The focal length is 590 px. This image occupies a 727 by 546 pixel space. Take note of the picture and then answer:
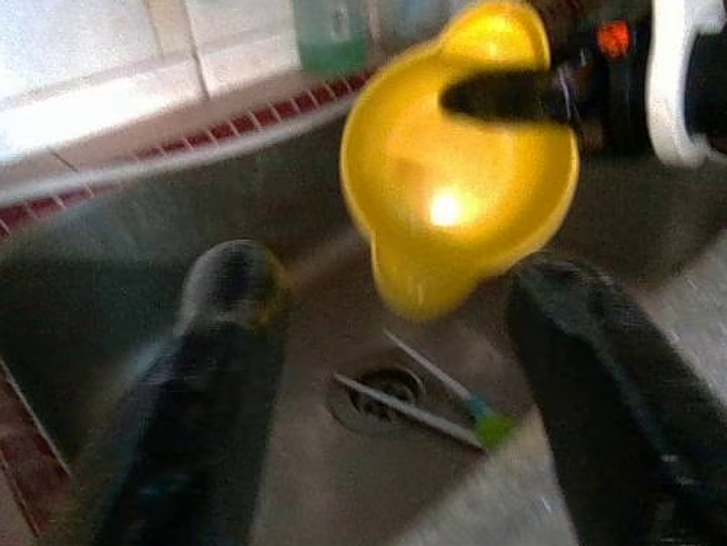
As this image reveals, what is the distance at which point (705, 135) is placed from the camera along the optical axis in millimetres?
228

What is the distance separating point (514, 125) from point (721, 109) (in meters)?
0.079

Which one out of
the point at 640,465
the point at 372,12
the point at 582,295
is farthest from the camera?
the point at 372,12

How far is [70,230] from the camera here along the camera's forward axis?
36.6 cm

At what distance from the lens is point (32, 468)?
20.1 centimetres

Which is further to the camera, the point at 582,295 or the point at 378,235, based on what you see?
the point at 378,235

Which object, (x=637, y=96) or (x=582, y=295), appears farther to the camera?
(x=637, y=96)

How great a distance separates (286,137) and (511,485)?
35.8cm

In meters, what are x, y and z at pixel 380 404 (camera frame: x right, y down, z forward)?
(0.012, 0.094, 0.420)

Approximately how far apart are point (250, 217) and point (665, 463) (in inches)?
16.48

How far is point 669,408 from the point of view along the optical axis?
64 millimetres

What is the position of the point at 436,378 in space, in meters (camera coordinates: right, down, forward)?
(0.054, 0.078, 0.435)

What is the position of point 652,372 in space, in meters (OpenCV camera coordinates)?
(0.033, 0.012, 0.068)

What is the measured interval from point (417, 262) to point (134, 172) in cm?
21.6

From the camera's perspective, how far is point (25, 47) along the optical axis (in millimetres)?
393

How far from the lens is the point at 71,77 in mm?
420

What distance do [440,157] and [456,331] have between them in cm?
21.2

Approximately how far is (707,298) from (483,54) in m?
0.144

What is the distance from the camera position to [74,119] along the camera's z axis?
432 mm

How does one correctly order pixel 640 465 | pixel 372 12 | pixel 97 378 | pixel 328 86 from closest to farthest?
pixel 640 465 < pixel 97 378 < pixel 328 86 < pixel 372 12

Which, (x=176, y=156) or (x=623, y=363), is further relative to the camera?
(x=176, y=156)

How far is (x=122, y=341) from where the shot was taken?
41.3cm

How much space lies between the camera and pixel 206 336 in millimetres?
77
